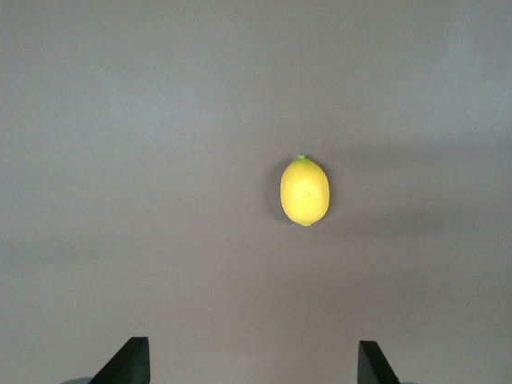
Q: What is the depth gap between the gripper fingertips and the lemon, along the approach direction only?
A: around 306 mm
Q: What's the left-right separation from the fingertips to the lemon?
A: right: 45 mm
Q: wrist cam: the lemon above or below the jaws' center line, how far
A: up: 89 mm
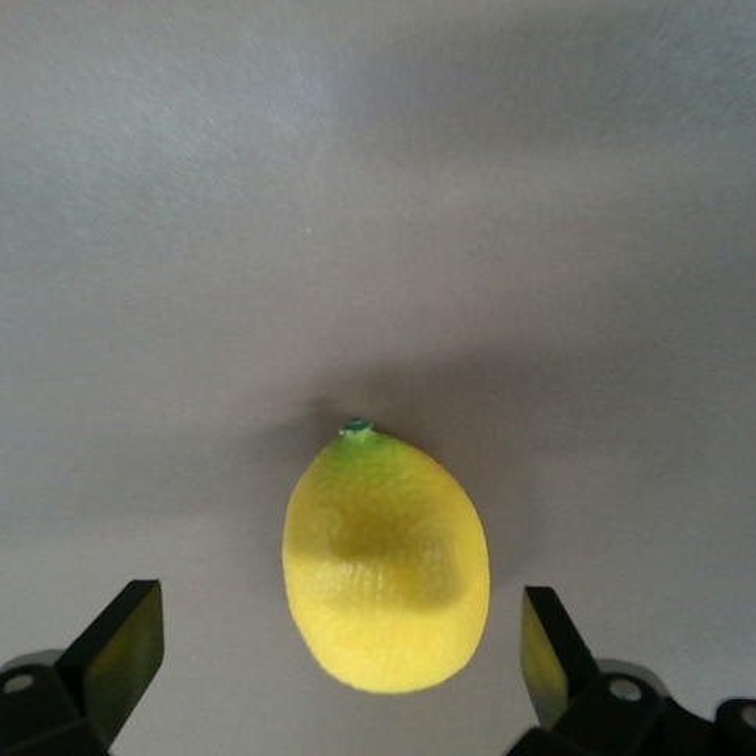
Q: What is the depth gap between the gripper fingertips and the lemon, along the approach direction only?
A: around 7 mm
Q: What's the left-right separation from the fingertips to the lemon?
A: right: 11 mm
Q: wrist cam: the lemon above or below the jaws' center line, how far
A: up: 15 mm
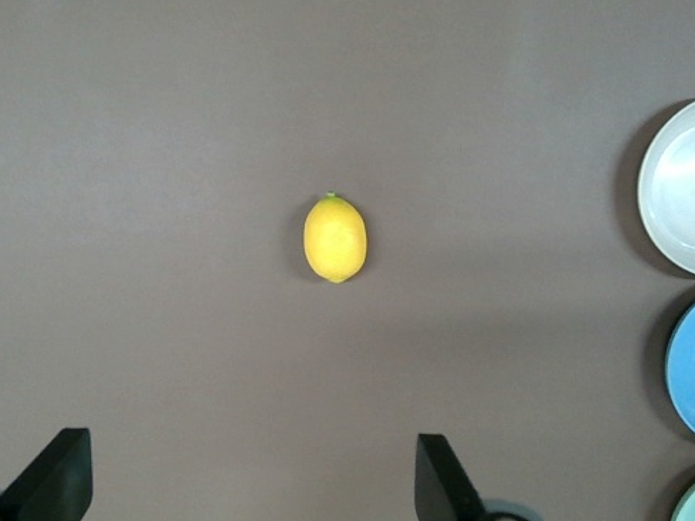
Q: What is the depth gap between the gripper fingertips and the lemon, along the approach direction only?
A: around 392 mm
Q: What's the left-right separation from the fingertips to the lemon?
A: right: 54 mm
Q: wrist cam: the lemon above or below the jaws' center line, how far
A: up: 52 mm
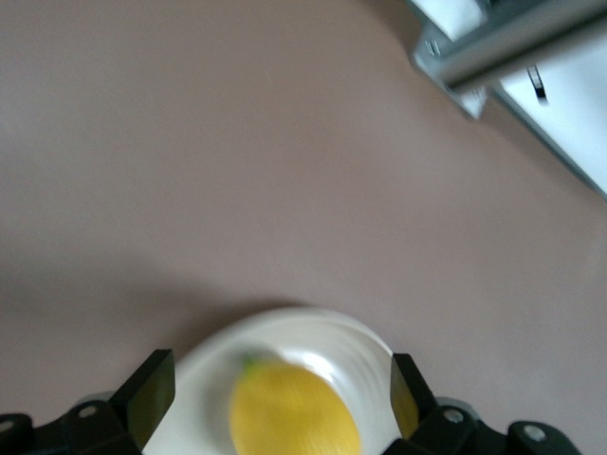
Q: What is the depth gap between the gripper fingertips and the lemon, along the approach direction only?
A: around 25 mm
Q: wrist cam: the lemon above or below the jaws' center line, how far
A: down: 35 mm
